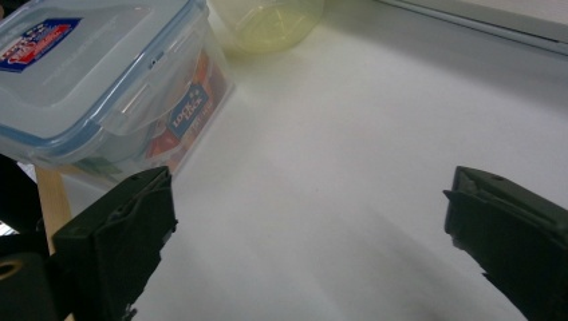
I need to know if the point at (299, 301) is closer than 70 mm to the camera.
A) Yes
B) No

B)

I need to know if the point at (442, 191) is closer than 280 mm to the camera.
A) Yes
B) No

A)

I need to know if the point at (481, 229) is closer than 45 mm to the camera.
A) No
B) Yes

A)

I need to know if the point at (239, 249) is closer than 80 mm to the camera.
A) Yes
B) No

B)

